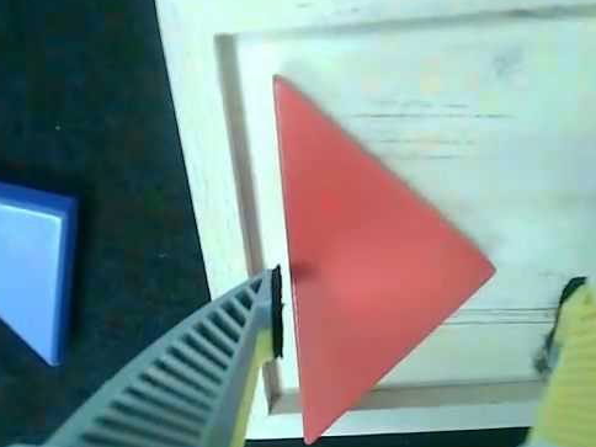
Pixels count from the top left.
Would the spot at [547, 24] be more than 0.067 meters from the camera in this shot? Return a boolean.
True
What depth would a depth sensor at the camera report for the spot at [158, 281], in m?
0.141
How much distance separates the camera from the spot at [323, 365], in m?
0.143
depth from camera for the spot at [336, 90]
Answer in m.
0.115
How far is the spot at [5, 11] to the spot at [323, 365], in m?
0.105
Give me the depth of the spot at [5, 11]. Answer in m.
0.110
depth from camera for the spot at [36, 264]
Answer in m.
0.129
